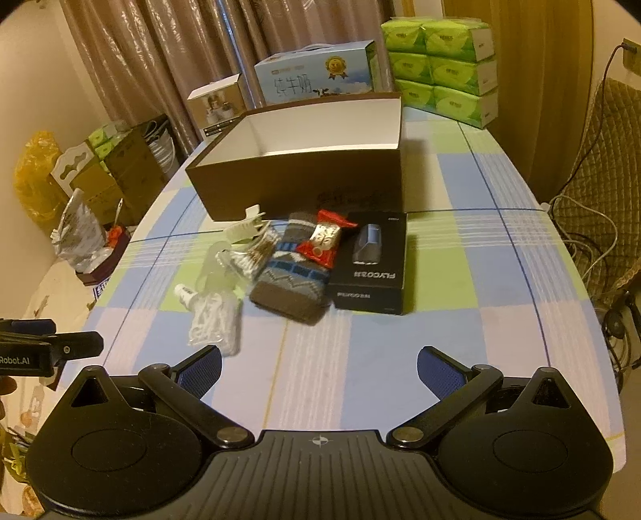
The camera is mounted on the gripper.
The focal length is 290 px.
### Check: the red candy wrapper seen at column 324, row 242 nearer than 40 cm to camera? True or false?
True.

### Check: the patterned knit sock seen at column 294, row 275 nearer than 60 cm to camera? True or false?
True.

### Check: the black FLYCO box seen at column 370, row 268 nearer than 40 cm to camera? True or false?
True.

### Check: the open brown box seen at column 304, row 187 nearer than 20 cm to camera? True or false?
False.

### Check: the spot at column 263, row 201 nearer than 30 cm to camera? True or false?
False.

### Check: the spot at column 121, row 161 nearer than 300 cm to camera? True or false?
True.

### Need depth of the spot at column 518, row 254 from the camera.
~33.5 cm.

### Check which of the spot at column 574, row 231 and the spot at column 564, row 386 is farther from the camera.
The spot at column 574, row 231.

